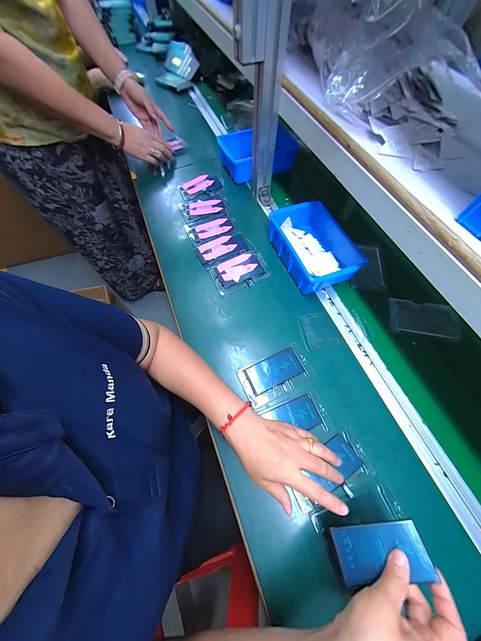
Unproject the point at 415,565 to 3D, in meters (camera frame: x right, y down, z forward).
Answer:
(0.194, 0.272, 0.242)

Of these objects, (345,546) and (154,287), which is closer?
(345,546)

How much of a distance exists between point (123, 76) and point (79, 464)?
0.972 meters

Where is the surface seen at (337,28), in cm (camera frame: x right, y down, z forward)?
(15.4, -46.2, 34.5)

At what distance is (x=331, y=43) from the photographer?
0.351m

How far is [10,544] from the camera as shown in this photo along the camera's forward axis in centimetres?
13.6

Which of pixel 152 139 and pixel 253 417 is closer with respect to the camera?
pixel 253 417

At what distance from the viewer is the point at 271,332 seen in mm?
437

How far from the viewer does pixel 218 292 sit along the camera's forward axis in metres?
0.476

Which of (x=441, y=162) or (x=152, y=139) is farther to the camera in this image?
(x=152, y=139)

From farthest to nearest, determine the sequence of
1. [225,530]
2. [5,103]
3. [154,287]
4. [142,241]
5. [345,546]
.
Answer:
[154,287] → [142,241] → [5,103] → [225,530] → [345,546]

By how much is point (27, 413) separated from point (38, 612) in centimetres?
10.9

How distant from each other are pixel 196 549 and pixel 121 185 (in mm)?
1111

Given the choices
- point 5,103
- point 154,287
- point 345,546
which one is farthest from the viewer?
point 154,287

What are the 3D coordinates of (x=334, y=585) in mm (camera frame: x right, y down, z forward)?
(122, 342, 282)

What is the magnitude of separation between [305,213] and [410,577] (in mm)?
600

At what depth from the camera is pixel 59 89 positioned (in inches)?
16.99

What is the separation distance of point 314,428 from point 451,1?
793 mm

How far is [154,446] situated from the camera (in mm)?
243

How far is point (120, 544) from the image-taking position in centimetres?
18.1

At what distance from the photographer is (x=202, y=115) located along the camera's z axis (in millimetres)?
779

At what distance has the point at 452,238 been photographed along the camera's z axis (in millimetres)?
242

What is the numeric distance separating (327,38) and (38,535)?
2.271 ft
